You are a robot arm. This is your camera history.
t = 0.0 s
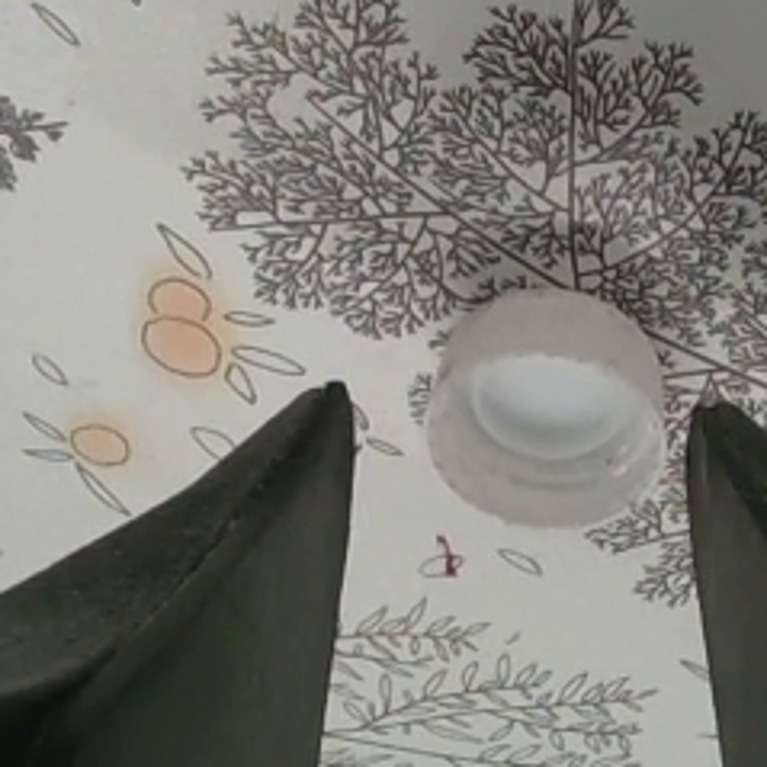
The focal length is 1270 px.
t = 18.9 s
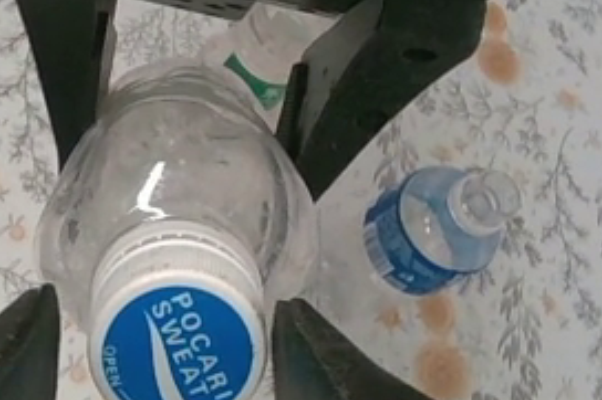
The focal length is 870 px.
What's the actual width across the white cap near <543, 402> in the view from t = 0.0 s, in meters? approx. 0.030 meters
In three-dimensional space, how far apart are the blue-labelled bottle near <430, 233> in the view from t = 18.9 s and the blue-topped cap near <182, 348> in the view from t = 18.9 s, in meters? approx. 0.346 meters
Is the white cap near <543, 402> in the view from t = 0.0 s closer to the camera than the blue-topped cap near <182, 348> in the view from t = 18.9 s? no
